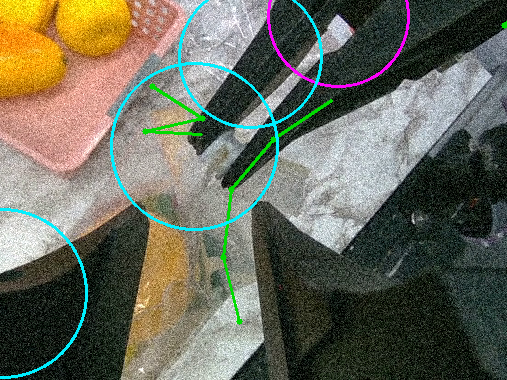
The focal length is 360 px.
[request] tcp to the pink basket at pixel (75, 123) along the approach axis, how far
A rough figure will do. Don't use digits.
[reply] Twenty centimetres
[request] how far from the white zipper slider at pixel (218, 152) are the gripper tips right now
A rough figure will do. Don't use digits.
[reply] Five centimetres
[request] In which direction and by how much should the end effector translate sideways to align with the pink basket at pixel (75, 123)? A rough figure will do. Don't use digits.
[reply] Left: fourteen centimetres
